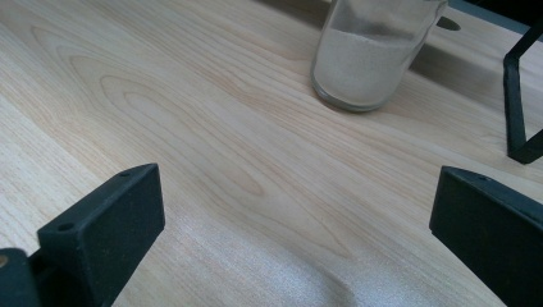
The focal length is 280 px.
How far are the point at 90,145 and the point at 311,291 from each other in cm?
9.4

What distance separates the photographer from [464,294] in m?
0.092

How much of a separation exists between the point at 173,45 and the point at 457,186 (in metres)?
0.154

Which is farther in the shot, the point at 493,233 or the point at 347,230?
the point at 347,230

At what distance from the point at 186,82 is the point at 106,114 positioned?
4.0cm

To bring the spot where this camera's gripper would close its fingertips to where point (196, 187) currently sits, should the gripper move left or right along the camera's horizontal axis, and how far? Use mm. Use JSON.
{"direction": "left", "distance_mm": 36}

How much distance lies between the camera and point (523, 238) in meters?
0.051

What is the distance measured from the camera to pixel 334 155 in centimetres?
12.4

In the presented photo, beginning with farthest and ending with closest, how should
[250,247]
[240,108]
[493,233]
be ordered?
[240,108] → [250,247] → [493,233]

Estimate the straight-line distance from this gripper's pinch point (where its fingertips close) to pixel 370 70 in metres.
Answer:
0.058

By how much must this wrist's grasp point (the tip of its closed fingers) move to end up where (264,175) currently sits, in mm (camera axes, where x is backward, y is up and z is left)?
(3, -2, 11)

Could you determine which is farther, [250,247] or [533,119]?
[533,119]

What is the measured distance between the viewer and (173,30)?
17.1 cm

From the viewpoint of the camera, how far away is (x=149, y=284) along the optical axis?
76mm

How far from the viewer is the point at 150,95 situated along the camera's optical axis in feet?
0.418

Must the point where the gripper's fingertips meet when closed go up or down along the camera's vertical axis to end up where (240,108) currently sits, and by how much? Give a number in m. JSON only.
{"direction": "up", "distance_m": 0.028}

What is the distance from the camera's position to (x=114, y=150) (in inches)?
4.10

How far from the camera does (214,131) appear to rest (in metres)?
0.120

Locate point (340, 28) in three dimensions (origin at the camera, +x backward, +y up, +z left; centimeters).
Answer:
(-12.2, 5.5, -3.0)

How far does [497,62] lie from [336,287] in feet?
0.795

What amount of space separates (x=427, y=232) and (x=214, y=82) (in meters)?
0.117

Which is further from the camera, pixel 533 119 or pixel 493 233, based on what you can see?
pixel 533 119

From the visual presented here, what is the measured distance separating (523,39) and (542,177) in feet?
0.491

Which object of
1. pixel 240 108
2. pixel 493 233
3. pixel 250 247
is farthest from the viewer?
pixel 240 108

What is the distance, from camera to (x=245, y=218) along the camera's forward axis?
0.096 meters

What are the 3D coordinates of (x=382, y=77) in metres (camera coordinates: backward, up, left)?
(-0.129, 0.035, -0.051)

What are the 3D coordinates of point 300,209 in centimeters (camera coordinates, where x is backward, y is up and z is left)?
(-10.2, -2.0, -1.1)
